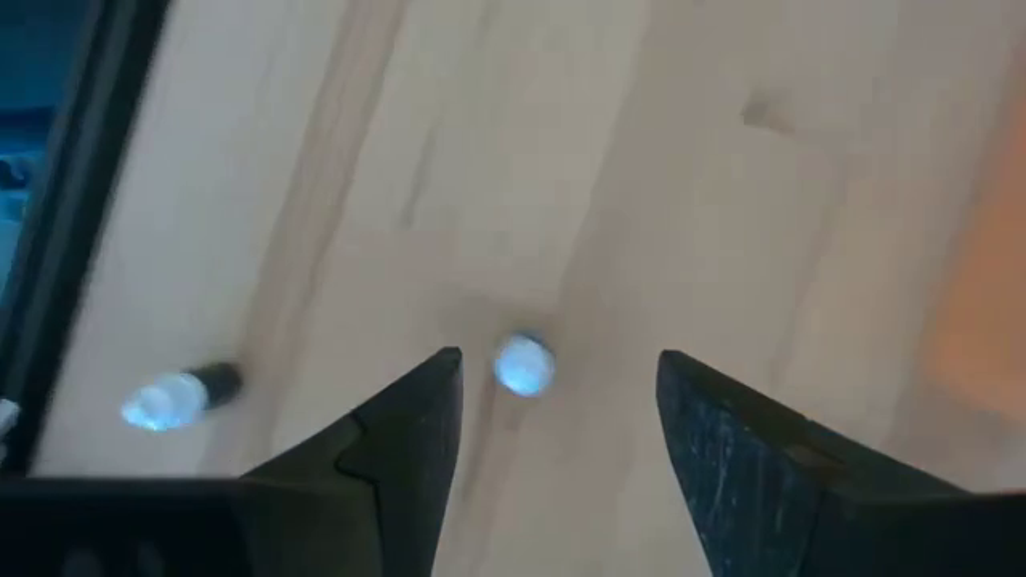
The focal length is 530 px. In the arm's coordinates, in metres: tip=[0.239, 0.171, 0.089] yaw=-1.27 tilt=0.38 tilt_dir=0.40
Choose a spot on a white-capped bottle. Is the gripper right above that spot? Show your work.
White-capped bottle: pixel (525, 367)
Spot straight below the gripper: (550, 341)
Error right in the image ≈ -0.009 m
Error up in the image ≈ -0.007 m
Image right, in the arm's axes = (cos(yaw), sin(yaw)) = (cos(-1.27), sin(-1.27)) = (0.296, -0.955)
Image up, in the arm's axes = (-sin(yaw), cos(yaw)) = (0.955, 0.296)
Move = error right * image right + error up * image up = -0.009 * (0.296, -0.955) + (-0.007) * (0.955, 0.296) = (-0.009, 0.007) m
Goal = tip + move = (0.239, 0.171) + (-0.009, 0.007) = (0.230, 0.178) m
Length of the move = sqrt((-0.009)^2 + 0.007^2) = 0.011 m
Lined up (within 0.02 m)? 0.011 < 0.02, so yes
